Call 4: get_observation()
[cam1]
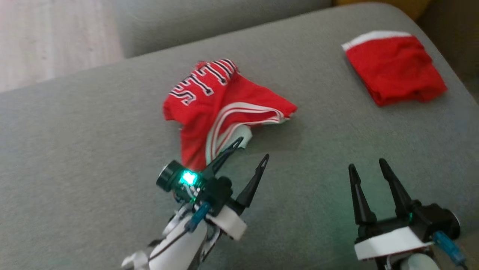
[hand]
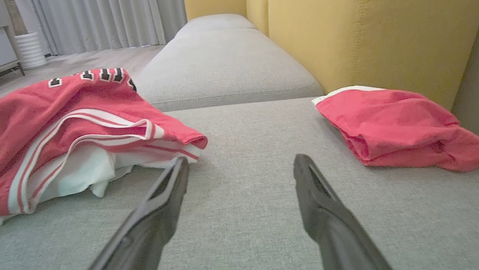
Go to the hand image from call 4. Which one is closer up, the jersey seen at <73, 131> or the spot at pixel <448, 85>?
The jersey seen at <73, 131>
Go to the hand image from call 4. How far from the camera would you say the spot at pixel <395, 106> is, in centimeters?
31.1 cm
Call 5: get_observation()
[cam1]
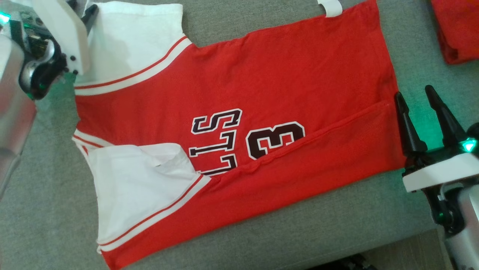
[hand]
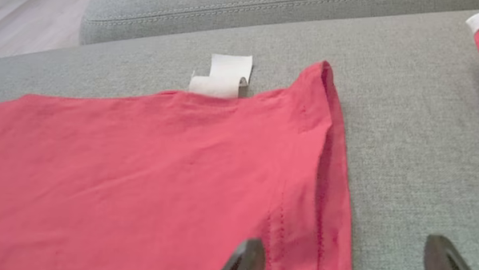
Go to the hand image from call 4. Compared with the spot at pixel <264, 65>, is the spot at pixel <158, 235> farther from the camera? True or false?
False
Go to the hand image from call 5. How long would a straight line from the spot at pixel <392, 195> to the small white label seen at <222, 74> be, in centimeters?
13.3 cm
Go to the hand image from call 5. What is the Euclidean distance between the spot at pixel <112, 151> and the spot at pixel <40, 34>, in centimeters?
161.4 cm
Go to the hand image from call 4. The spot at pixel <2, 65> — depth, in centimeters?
234.9 cm
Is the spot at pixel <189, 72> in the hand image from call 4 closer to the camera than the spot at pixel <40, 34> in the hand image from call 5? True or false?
True
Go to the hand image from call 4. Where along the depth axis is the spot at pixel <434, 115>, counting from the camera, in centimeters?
32.3 cm
